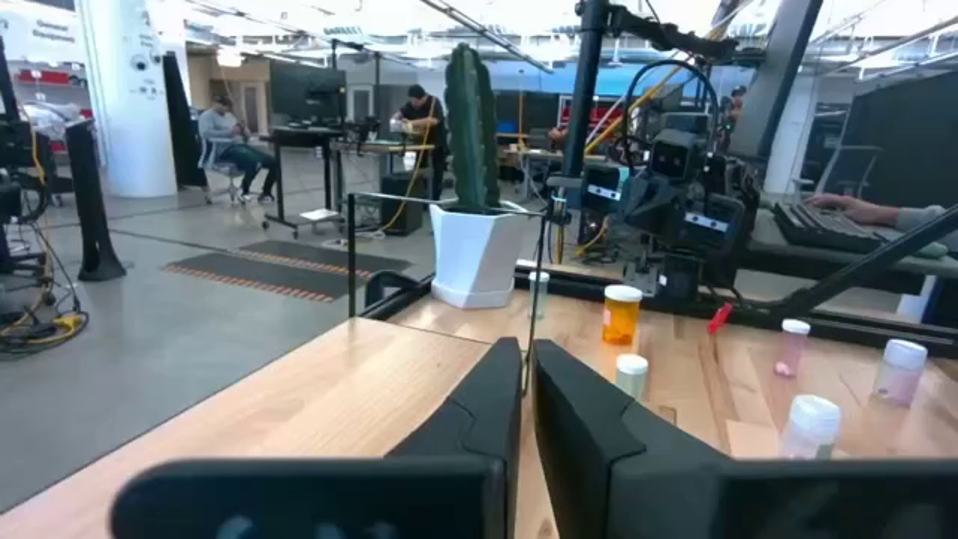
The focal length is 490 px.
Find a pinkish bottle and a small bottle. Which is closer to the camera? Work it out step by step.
Pinkish bottle: pixel (786, 361), depth ≈ 44.8 cm
Small bottle: pixel (906, 354), depth ≈ 38.9 cm
Comparison: 38.9 < 44.8
Closer to the camera: small bottle
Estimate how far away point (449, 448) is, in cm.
5.9
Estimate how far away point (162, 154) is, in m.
3.549
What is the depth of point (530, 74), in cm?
371.7
